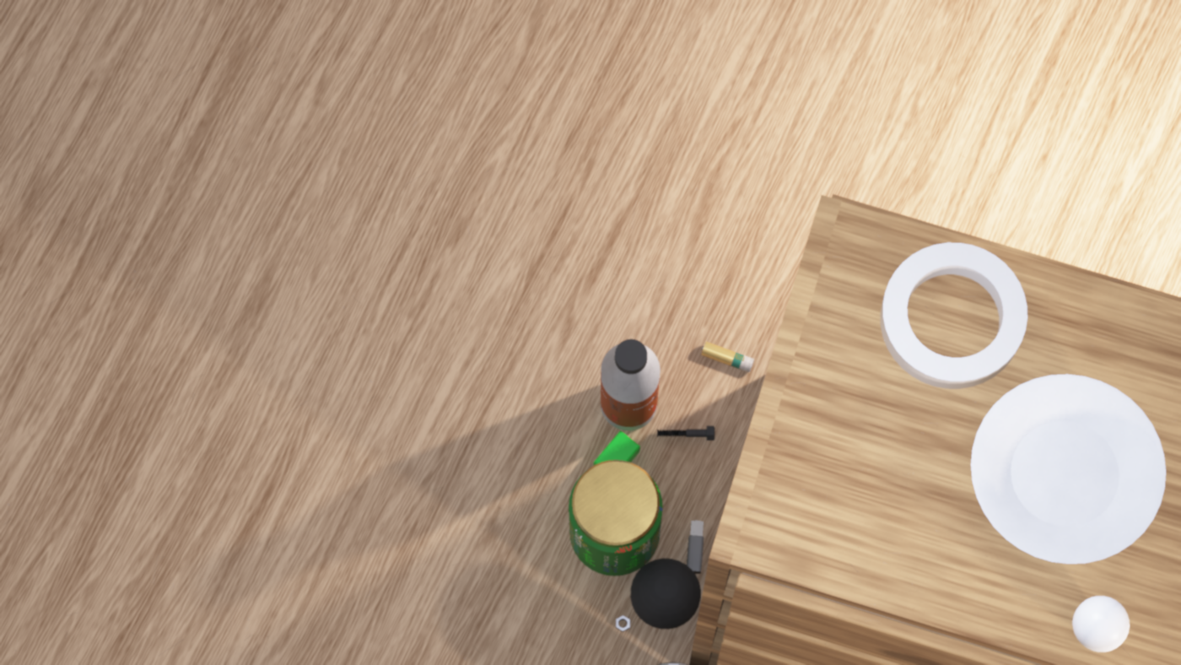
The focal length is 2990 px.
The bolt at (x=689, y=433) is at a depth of 2.9 metres.
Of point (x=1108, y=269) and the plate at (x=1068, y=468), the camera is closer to the plate at (x=1068, y=468).
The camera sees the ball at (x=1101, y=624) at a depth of 2.3 metres.
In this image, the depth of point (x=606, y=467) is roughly 2.7 metres.
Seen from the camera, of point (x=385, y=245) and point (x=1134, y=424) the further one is point (x=385, y=245).
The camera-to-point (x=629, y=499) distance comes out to 2.7 metres.
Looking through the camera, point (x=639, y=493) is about 2.7 metres away.
